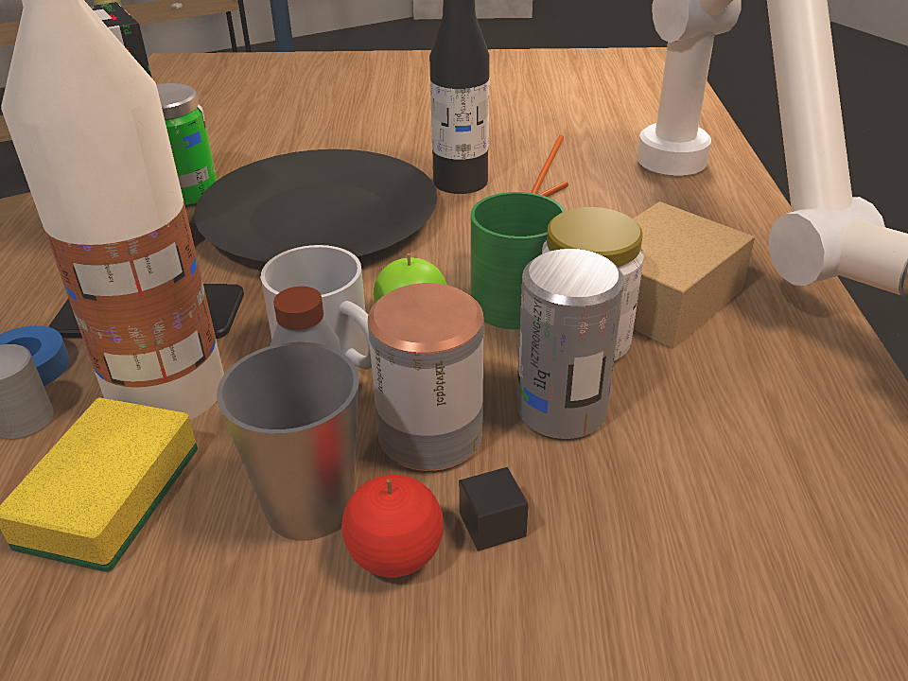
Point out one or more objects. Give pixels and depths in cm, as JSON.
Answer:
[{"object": "block", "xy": [493, 508], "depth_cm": 49.8}, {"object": "mug", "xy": [506, 253], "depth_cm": 65.2}]

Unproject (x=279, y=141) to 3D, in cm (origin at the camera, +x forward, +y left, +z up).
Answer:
(100.5, 21.1, 24.1)

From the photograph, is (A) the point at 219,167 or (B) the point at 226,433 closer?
(B) the point at 226,433

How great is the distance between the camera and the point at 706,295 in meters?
0.68

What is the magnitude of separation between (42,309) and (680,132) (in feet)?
2.16

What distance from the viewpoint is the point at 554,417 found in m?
0.57

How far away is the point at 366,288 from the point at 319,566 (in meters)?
0.30

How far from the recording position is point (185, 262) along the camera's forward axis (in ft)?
1.83

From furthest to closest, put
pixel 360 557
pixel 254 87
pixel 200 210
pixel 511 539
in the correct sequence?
1. pixel 254 87
2. pixel 200 210
3. pixel 511 539
4. pixel 360 557

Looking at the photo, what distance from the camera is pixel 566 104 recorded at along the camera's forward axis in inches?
42.76

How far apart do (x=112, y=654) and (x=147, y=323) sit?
8.16 inches

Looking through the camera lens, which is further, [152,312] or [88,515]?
[152,312]

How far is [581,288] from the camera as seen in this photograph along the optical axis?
1.721 ft

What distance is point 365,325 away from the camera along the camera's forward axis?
59.7cm

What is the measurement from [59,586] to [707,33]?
75.1 cm

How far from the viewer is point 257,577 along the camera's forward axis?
0.50 meters

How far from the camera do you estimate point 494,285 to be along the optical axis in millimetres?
675

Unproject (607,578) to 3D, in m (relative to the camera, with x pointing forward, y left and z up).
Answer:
(0.497, -0.092, -0.142)
